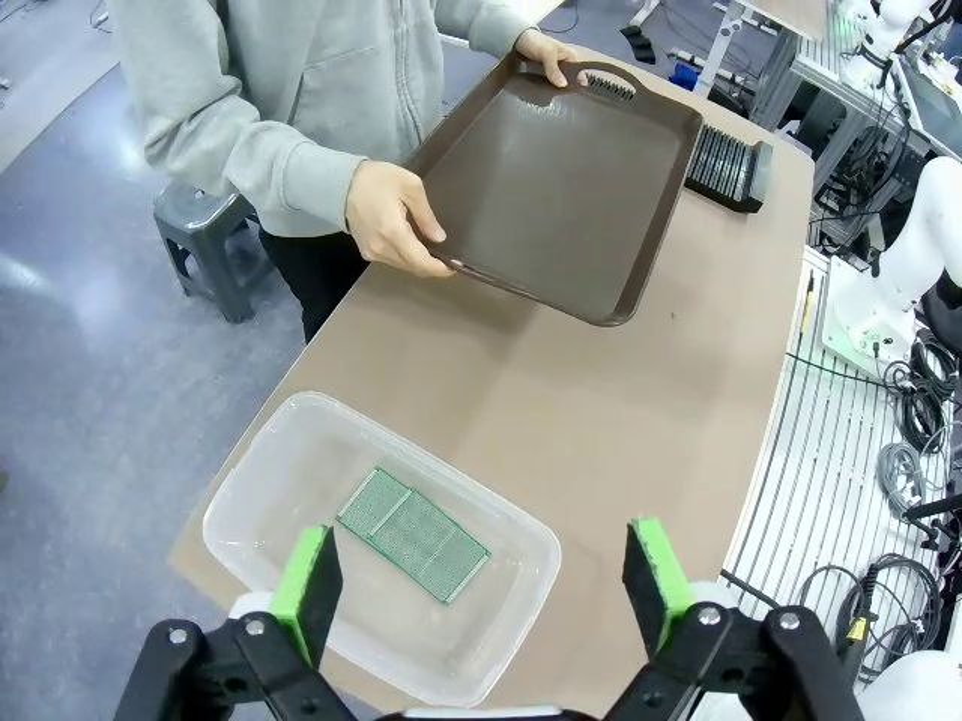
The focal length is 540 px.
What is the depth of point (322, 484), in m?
0.600
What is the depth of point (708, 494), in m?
0.630
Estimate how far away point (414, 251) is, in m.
0.473
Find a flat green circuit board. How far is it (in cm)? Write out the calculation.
Position in the image: (414, 532)
Endpoints: (356, 490), (470, 579)
Size in pixels = sqrt((470 - 356)^2 + (579 - 490)^2) = 145 px
Physical size: about 16.3 cm
Distance from the camera = focal length * physical size / size in pixels = 540 * 16.3 / 145 = 60.7 cm
